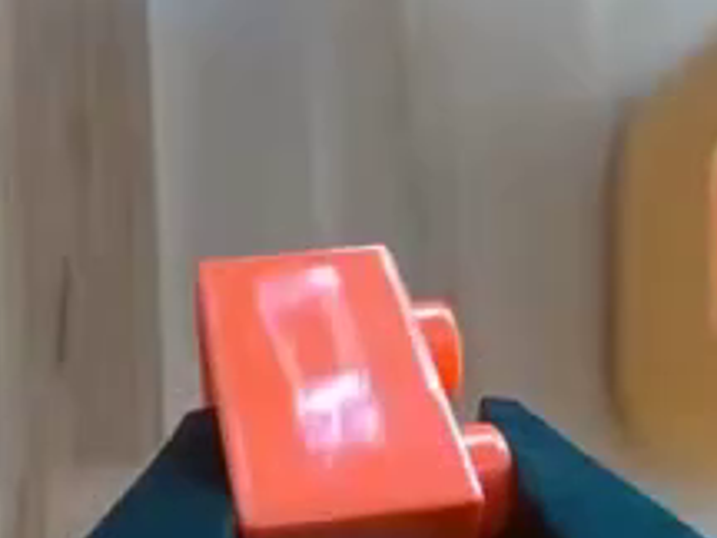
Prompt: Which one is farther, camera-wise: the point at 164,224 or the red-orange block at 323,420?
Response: the point at 164,224

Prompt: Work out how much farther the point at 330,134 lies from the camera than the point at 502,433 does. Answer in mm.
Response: approx. 197 millimetres

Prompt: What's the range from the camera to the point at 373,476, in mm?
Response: approx. 92 millimetres

